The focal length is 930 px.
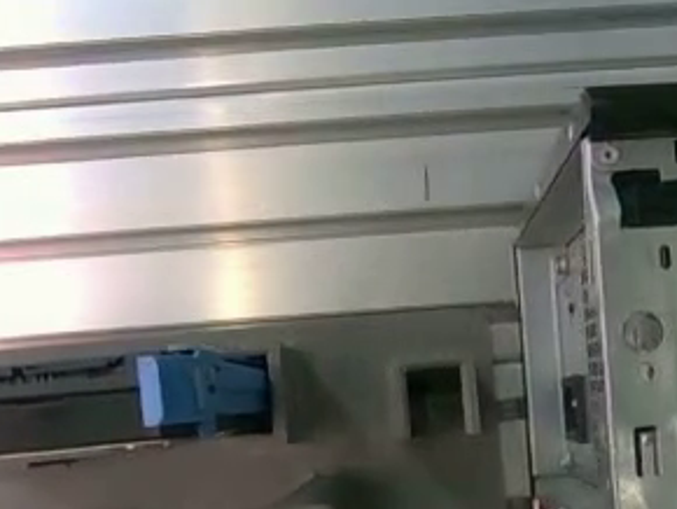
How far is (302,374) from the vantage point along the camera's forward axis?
0.370 m

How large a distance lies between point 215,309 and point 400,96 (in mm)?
116

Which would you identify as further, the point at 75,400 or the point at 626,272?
the point at 75,400

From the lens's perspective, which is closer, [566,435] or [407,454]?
[566,435]

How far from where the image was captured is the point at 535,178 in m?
0.382

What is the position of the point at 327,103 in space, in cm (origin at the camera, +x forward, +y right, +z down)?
(39.5, -0.3, -6.1)

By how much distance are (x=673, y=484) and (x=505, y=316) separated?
18.0cm

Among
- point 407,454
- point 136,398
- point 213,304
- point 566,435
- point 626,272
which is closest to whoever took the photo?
point 626,272

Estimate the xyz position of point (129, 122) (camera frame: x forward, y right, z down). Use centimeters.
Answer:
(40.2, -8.5, -5.3)

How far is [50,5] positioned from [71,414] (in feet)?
0.785

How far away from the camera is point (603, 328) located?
20.3 centimetres

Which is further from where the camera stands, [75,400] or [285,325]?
[285,325]

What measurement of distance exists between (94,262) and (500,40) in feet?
0.626

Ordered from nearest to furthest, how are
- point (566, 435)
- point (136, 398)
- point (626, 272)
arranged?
point (626, 272) < point (136, 398) < point (566, 435)

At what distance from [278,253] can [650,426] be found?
0.214 metres

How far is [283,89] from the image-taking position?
39.8cm

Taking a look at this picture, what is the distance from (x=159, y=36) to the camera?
0.406m

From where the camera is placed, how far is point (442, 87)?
0.392 metres

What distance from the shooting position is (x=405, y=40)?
0.396 m

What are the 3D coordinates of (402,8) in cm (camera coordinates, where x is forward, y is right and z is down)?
(39.8, 2.8, -10.2)

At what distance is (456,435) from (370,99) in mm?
143

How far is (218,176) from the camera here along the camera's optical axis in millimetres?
395

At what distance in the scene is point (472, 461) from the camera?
0.362 metres
